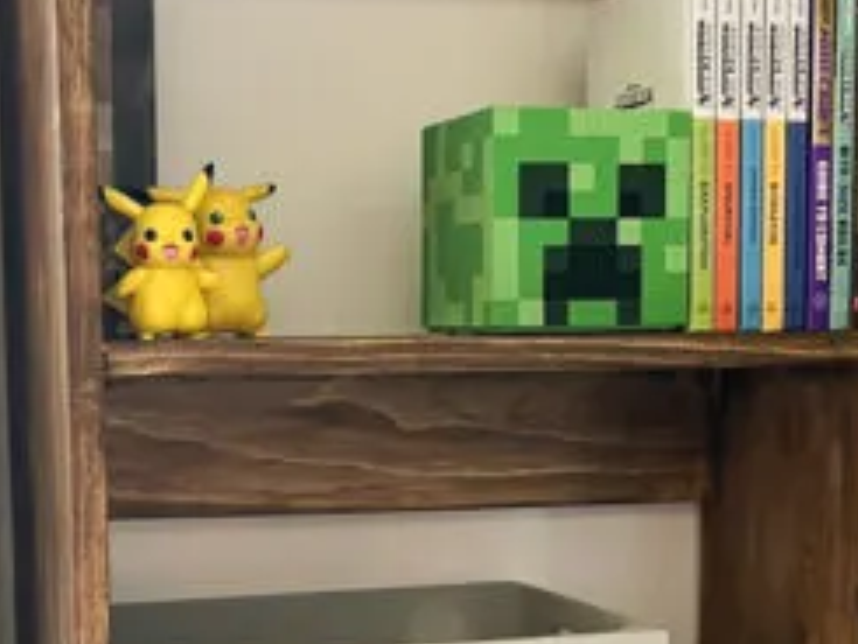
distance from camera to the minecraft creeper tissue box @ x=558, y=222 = 1.5 metres
